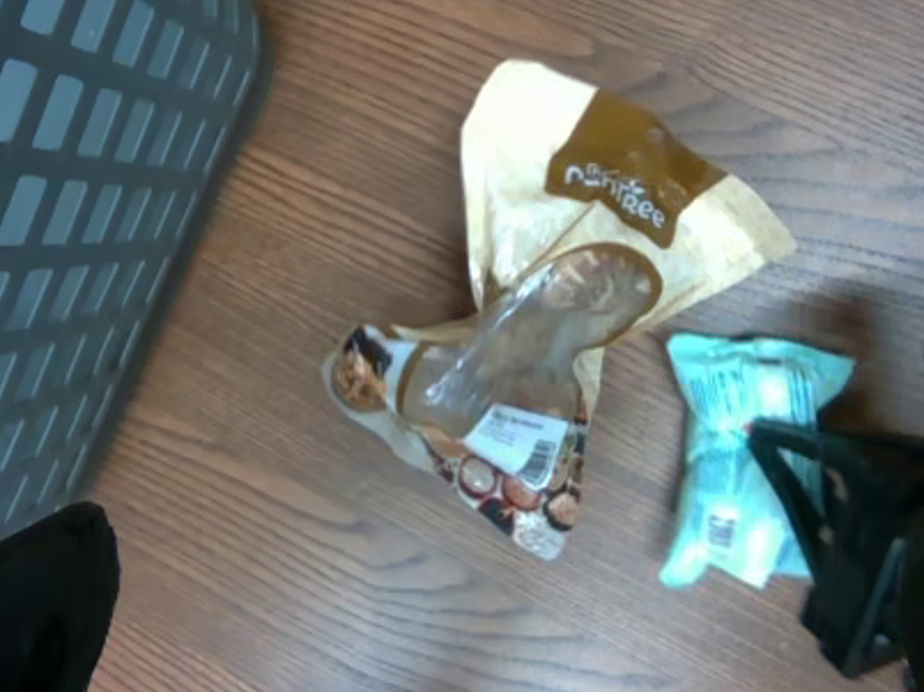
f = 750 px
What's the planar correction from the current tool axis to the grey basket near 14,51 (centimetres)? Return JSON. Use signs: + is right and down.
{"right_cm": -15, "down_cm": -4}
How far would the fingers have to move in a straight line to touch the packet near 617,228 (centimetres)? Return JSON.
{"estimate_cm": 24}
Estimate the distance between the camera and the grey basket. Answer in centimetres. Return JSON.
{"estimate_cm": 23}
